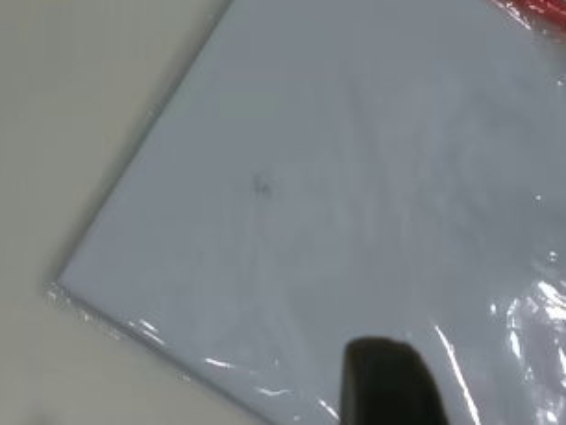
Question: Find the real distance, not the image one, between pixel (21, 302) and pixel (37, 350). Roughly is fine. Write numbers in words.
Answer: Two centimetres.

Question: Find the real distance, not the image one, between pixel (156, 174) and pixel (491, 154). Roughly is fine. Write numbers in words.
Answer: Fifteen centimetres.

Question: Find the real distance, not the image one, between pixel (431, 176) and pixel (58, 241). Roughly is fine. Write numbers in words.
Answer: Seventeen centimetres.

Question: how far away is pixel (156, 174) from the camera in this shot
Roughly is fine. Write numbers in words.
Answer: Forty-six centimetres.

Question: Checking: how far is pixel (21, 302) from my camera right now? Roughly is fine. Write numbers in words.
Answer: Forty-three centimetres.

